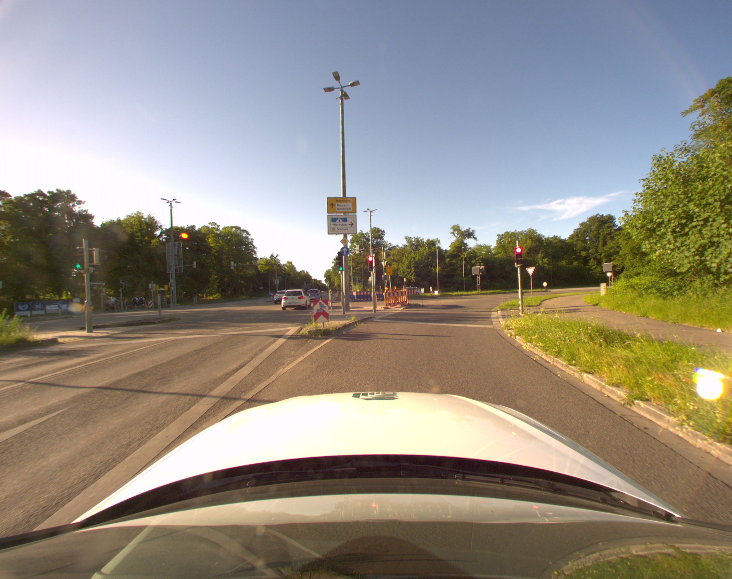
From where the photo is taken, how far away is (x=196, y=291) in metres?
61.9

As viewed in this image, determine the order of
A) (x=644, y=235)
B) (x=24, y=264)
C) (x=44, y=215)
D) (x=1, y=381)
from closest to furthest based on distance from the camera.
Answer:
(x=1, y=381) → (x=644, y=235) → (x=24, y=264) → (x=44, y=215)

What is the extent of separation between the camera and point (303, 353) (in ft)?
20.7

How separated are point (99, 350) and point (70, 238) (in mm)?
49289

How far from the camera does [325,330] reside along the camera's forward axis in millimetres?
8758

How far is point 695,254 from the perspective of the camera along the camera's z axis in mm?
9960

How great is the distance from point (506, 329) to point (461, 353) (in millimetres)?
3701

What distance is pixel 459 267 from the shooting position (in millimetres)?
67627

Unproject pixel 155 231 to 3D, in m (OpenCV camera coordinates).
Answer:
(-44.63, -11.54, 56.78)

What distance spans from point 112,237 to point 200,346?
5157 cm

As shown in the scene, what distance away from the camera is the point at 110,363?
18.9 ft

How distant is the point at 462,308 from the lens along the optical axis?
1753 centimetres

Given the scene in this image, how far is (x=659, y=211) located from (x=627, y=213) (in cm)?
159

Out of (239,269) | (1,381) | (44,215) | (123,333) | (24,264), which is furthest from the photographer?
(239,269)

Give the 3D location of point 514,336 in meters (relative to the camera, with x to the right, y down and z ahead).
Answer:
(4.20, 1.42, 8.04)

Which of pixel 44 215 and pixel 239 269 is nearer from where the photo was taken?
pixel 44 215

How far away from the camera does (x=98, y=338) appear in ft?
30.5

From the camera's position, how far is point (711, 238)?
27.6 feet

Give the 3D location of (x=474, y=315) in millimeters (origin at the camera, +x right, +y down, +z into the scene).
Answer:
(5153, 1368, 13708)

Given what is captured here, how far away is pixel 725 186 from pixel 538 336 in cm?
745

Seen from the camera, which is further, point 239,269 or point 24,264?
point 239,269

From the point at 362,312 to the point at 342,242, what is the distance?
15.4ft
